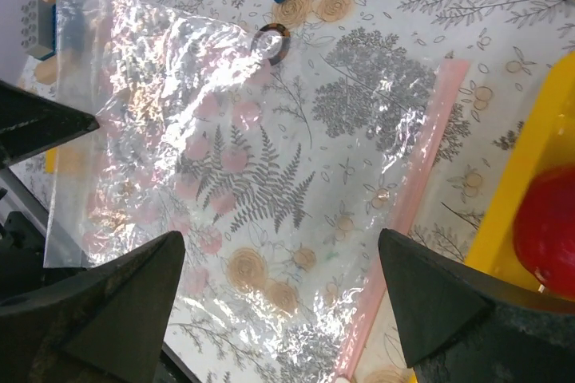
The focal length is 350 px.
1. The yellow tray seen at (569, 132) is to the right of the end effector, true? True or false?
true
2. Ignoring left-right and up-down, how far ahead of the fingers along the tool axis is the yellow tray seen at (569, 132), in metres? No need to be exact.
around 0.08 meters
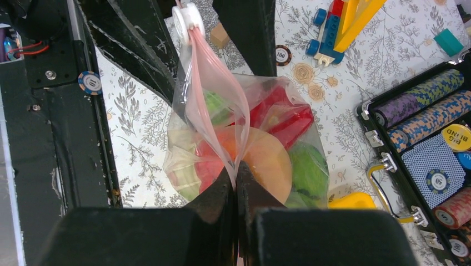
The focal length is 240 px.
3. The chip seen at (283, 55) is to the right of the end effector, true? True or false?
true
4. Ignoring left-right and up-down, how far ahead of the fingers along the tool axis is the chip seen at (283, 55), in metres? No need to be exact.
around 0.30 meters
